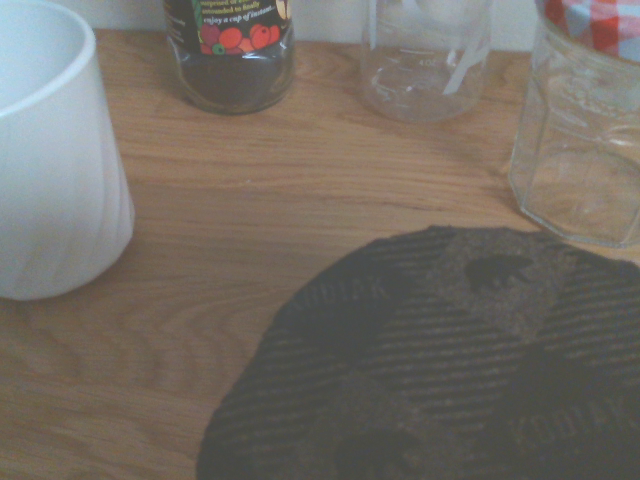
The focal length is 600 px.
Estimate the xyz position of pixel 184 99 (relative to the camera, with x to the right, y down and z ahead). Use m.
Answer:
(-0.072, -0.071, 0.322)

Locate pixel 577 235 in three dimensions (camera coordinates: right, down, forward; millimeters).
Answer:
(101, 0, 241)

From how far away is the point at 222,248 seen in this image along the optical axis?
249mm

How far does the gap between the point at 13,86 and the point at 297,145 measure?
122 millimetres

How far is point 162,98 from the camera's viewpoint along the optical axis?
1.059ft

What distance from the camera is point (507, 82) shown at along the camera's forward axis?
32.0cm

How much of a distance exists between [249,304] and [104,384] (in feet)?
0.186

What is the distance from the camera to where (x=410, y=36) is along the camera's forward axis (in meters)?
0.284

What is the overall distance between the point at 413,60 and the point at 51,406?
0.210 meters

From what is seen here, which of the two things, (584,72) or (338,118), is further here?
(338,118)

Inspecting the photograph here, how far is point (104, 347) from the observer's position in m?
0.218

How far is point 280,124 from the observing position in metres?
0.303

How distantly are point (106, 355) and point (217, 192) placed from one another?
0.289 ft

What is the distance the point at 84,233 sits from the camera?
0.220 metres

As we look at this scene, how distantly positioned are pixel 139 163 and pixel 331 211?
97 mm

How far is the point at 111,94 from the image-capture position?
32.7 centimetres

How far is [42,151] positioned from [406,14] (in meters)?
0.173

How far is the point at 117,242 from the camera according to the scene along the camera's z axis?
23.6 cm

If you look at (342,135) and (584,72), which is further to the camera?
(342,135)

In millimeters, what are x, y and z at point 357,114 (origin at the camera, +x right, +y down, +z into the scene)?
(18, -61, 306)
